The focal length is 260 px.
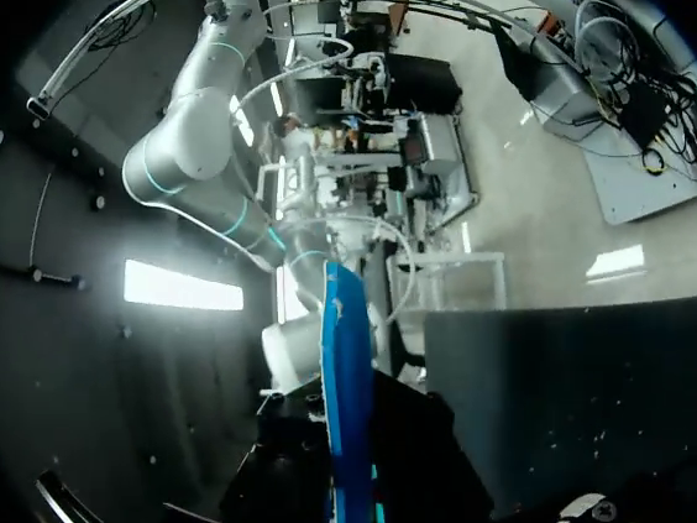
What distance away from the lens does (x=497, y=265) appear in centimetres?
135.3

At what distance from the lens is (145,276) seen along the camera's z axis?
155.4 centimetres

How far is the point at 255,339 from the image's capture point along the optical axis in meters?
5.032

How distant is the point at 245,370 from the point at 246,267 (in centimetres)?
198.8

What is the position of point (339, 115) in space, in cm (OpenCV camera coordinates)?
(-8.0, -120.4, 191.7)

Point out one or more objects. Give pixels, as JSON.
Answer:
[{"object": "insole", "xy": [347, 397]}]

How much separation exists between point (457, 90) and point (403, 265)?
4.628ft

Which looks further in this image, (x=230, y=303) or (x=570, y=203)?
(x=230, y=303)

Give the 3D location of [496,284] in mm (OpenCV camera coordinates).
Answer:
(881, 129, 1382)

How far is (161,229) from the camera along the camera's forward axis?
239.1 centimetres

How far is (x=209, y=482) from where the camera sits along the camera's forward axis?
224.3cm

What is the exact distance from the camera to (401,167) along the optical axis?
87.39 inches

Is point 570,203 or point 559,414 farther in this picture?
point 570,203

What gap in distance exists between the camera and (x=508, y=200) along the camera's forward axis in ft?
4.078

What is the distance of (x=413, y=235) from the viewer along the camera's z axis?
3.103 metres

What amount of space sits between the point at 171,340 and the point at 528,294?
11.634ft

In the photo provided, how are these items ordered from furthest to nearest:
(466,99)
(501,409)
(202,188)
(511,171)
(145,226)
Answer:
(145,226) > (466,99) > (511,171) > (202,188) > (501,409)

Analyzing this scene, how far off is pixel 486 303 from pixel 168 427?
3.570 metres
